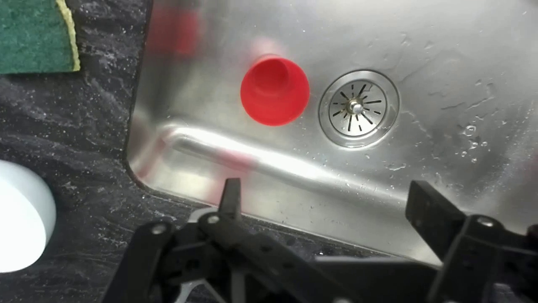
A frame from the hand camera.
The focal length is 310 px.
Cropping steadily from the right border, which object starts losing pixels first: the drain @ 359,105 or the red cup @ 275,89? The drain.
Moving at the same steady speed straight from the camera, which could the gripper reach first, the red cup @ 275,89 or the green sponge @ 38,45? The green sponge.
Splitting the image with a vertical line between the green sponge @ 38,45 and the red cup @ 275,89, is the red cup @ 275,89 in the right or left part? Right.
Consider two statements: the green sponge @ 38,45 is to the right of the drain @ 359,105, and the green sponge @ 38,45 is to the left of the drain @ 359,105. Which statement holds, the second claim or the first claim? The second claim.
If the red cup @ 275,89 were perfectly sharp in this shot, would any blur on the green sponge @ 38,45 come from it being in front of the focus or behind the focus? In front of the focus.
